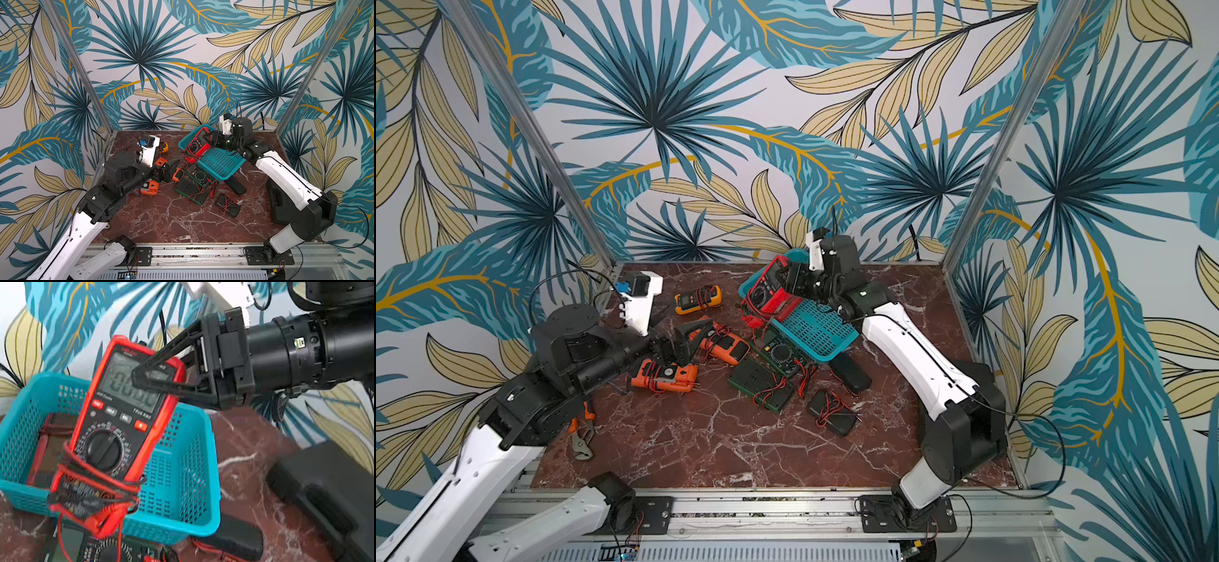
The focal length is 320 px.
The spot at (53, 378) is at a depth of 58.0 centimetres.
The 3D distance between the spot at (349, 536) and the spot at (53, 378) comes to 58.4 centimetres.
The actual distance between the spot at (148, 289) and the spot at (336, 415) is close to 52.1 centimetres.
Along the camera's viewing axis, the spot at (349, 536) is 60.9 centimetres out.
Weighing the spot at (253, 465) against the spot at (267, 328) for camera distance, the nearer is the spot at (267, 328).
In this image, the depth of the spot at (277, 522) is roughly 65.7 centimetres.
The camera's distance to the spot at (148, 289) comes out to 76.4 centimetres.
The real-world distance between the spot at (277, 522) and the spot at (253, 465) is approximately 13.1 centimetres.
